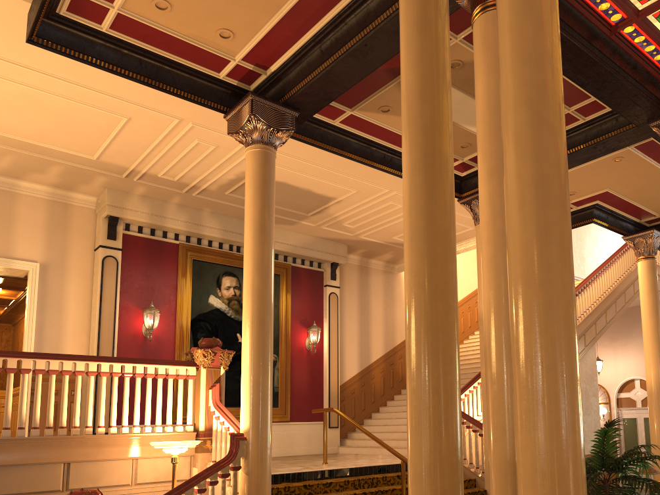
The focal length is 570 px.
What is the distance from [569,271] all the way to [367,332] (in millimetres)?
11293

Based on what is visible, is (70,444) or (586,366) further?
(586,366)

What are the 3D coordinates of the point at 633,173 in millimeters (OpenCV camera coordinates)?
(5050, -1243, 9560)

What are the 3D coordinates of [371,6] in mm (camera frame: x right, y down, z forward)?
(384, -2260, 5944)

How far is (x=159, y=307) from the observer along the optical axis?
35.7 ft

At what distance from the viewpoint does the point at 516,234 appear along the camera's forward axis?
309 cm

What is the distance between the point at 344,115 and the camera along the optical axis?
26.1ft

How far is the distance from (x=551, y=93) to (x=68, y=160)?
8.25 meters

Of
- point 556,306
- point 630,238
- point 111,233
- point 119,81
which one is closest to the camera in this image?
point 556,306

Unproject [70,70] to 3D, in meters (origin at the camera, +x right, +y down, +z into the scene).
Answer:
(-3.03, -2.00, 7.39)

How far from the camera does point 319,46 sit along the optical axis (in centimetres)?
657

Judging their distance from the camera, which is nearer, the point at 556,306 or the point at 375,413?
the point at 556,306

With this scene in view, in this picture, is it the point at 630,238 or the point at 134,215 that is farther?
the point at 630,238

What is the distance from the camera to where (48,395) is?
20.4ft

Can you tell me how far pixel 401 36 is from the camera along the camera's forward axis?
428cm

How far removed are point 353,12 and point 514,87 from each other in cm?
320

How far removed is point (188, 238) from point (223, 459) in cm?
646

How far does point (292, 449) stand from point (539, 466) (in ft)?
31.9

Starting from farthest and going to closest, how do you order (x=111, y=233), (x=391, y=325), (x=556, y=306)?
(x=391, y=325) > (x=111, y=233) > (x=556, y=306)

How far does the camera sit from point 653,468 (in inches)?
400

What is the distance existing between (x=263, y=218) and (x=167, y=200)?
15.9ft

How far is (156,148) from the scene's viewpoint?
9190mm

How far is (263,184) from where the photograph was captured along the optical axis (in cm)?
691
